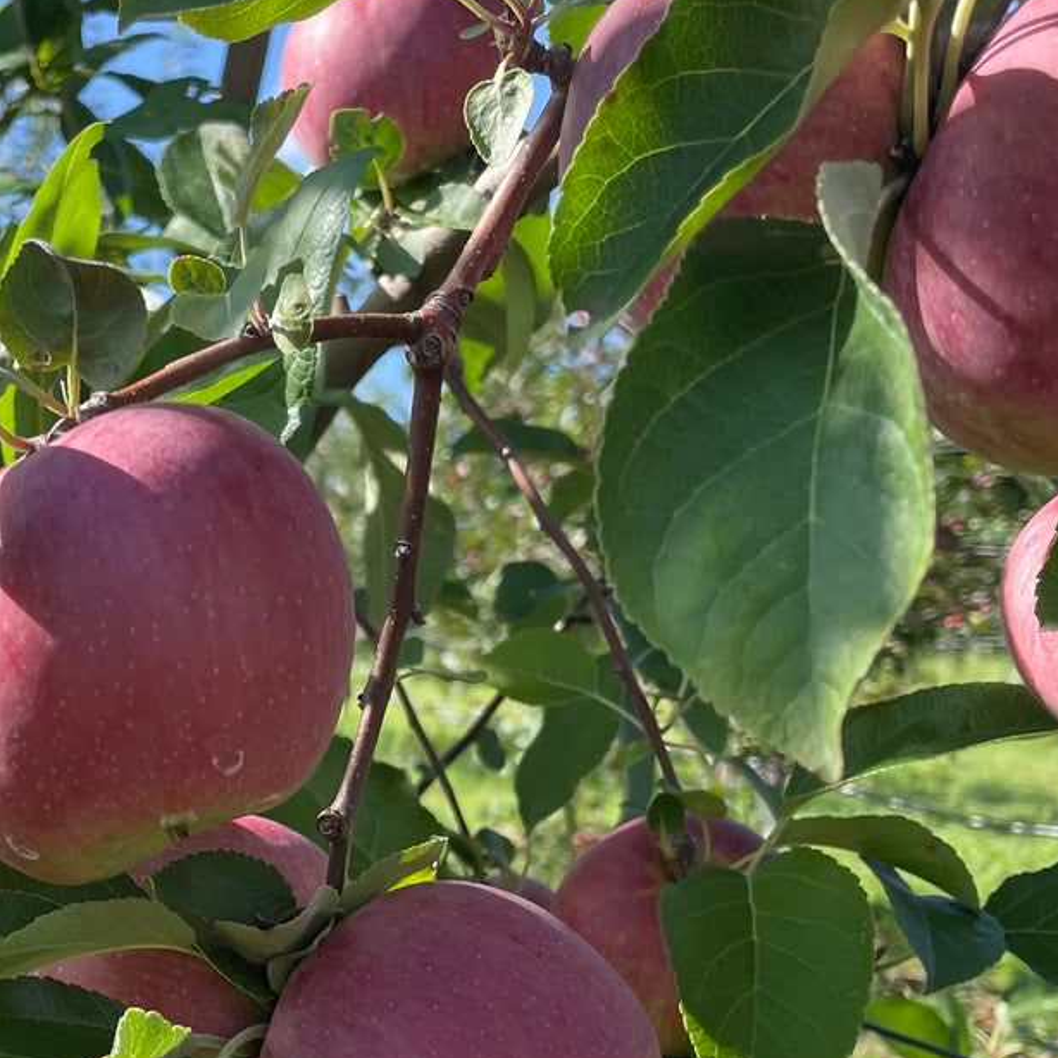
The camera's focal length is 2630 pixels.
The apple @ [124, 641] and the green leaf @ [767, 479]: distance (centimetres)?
Somewhere around 10.7 centimetres.
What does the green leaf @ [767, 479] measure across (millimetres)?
That'd be about 49 millimetres.
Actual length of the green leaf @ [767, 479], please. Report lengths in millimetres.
I'd guess 77 millimetres.
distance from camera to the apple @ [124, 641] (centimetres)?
The apple @ [124, 641] sits about 43.0 centimetres away.
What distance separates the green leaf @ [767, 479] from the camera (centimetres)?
Its depth is about 38.6 centimetres.
